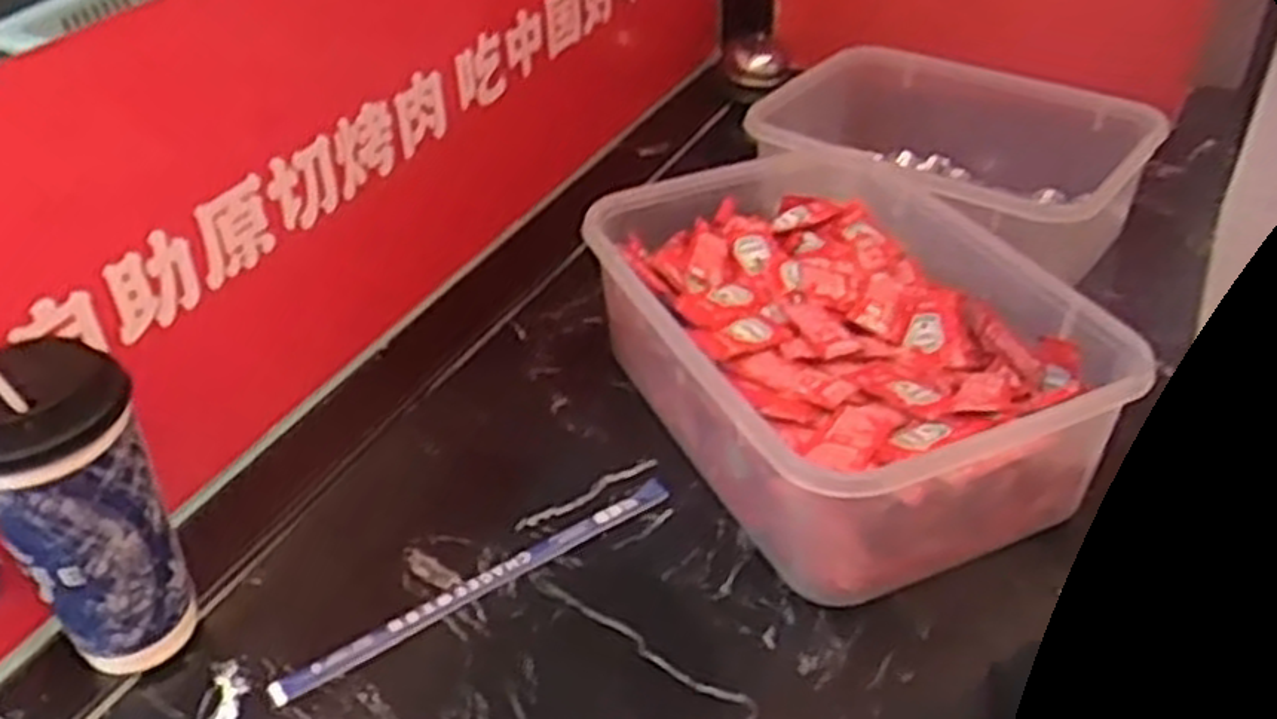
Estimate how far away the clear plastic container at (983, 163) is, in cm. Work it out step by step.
Opposite edges: (767, 93), (1117, 238)
Actual span ≈ 33.2 cm
Span in pixels = √((1117 − 767)² + (238 − 93)²) = 379 px
Focal length ≈ 1090 px
Distance = focal length × actual span ÷ span in pixels = 1090 × 33.2 ÷ 379 = 95.5 cm
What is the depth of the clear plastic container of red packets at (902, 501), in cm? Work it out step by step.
Opposite edges: (588, 209), (1058, 524)
Actual span ≈ 38.6 cm
Span in pixels = √((1058 − 588)² + (524 − 209)²) = 566 px
Distance = focal length × actual span ÷ span in pixels = 1090 × 38.6 ÷ 566 = 74.3 cm
